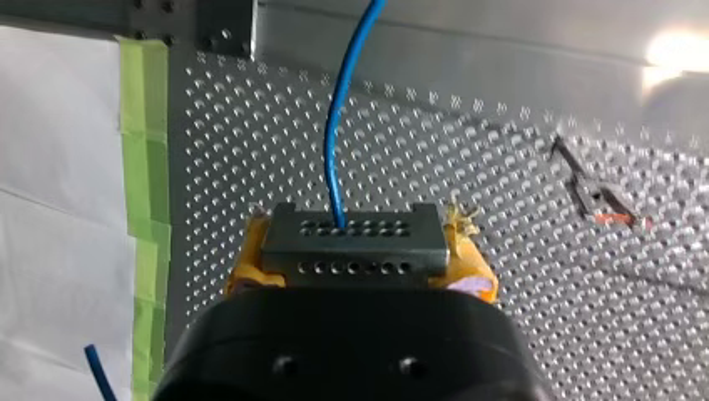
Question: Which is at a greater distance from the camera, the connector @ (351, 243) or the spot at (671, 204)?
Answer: the spot at (671, 204)

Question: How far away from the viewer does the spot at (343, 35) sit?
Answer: 17.3 inches

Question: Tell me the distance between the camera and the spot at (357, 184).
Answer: 19.3 inches

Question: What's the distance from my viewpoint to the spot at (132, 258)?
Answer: 22.8 inches

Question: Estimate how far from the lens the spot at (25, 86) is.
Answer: 20.4 inches

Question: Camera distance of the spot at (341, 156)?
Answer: 19.0 inches

